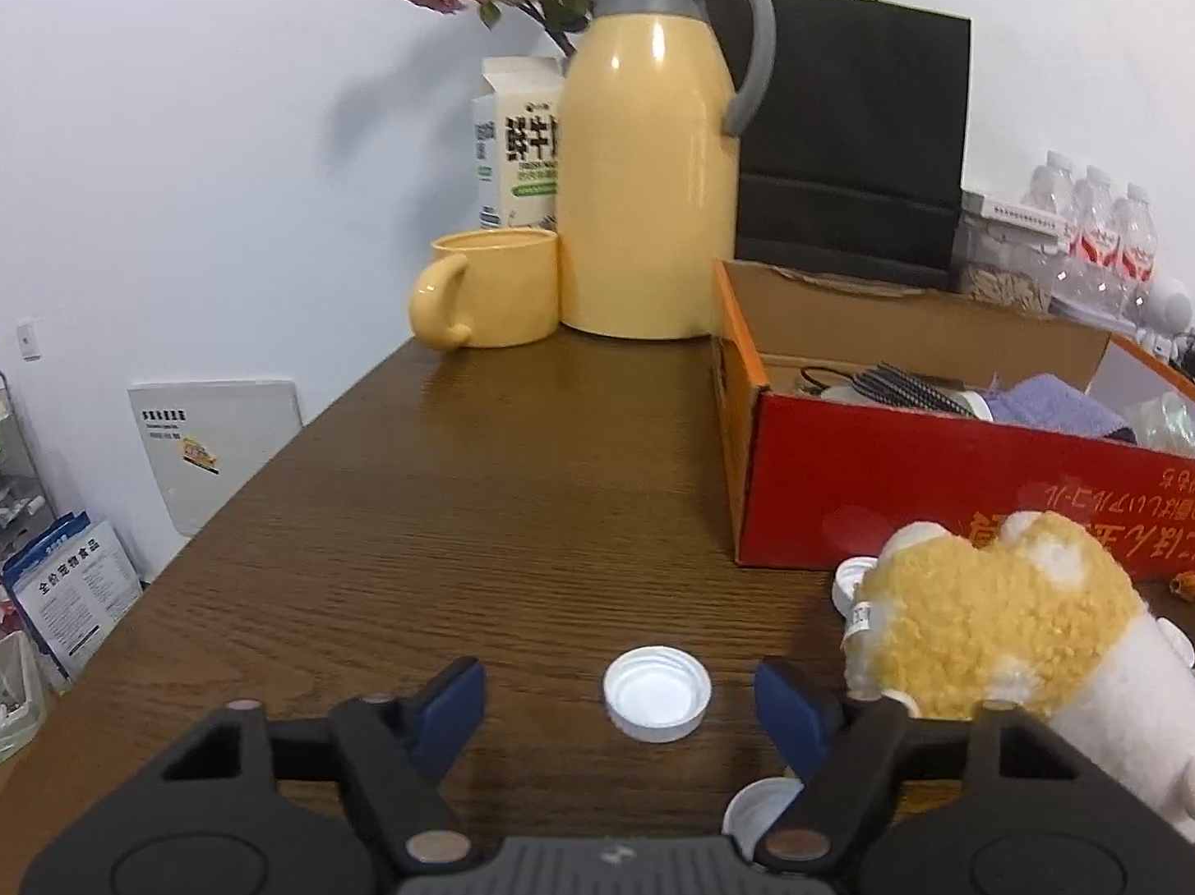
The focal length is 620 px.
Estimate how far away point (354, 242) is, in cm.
67.6
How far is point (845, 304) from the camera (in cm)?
37.5
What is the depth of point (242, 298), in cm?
73.3
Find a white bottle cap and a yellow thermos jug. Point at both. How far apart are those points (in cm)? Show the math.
White bottle cap: at (657, 705), depth ≈ 16.4 cm
Yellow thermos jug: at (645, 174), depth ≈ 37.4 cm
Offset across the image ≈ 28.6 cm
Depth offset = 37.4 − 16.4 = 21.0 cm
Distance = √(offset across the image² + depth offset²) = √(28.6² + 21.0²) = 35.5 cm
